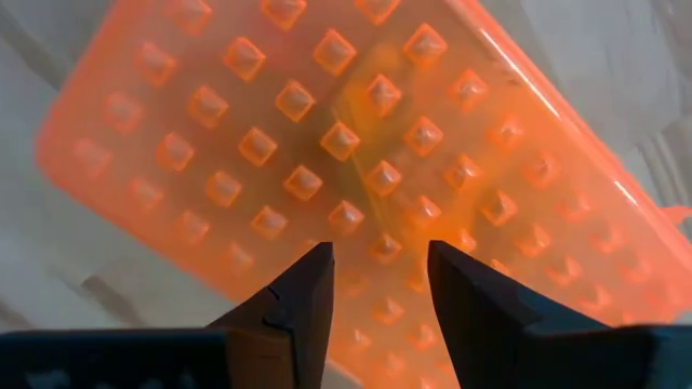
Q: which is deeper the spot at column 508, row 284 or the spot at column 42, row 245
A: The spot at column 42, row 245
Q: Need the farther of the spot at column 89, row 297 and the spot at column 660, row 112 from the camera.
A: The spot at column 89, row 297
Q: Q: distance between the spot at column 660, row 112 and the spot at column 42, row 245? (in cm)
A: 31.7 centimetres
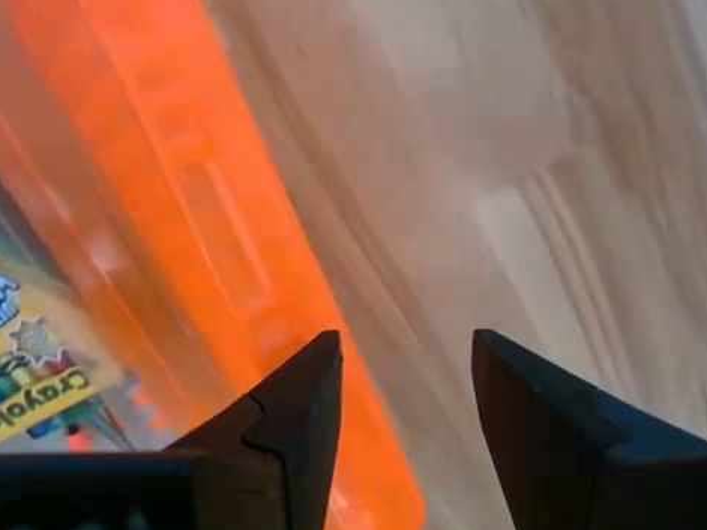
Q: which is deeper the spot at column 508, row 257 or the spot at column 437, row 415
A: The spot at column 437, row 415
Q: Q: distance between the spot at column 614, row 365 and the spot at column 508, row 257? (in cm)
A: 5.8 centimetres
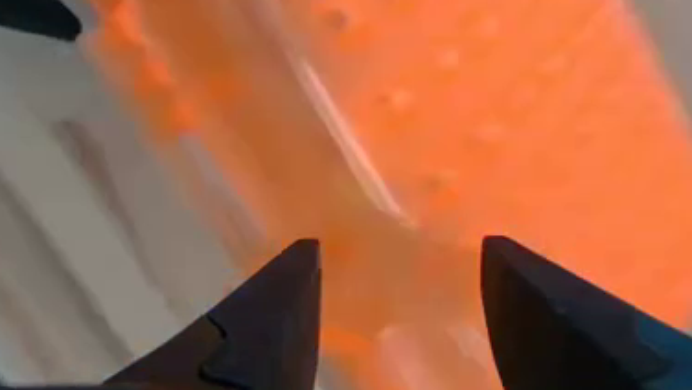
Q: Q: distance between the spot at column 135, row 201 and the spot at column 85, row 67? (in cm)
A: 6.8 centimetres
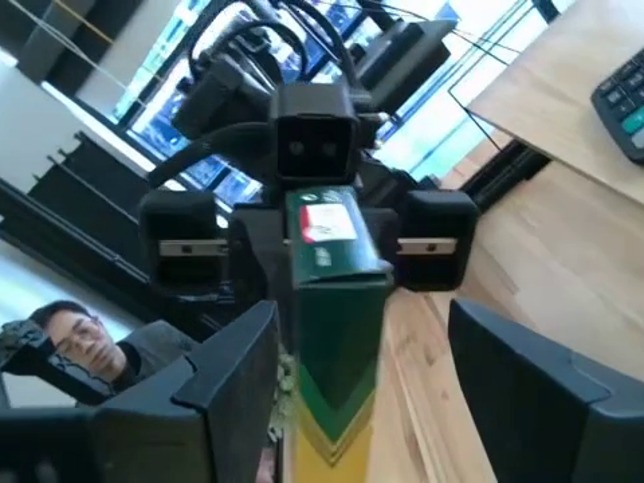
Q: Q: distance between the spot at column 290, row 154 and the spot at column 346, row 218? (in cm)
A: 9.8 centimetres
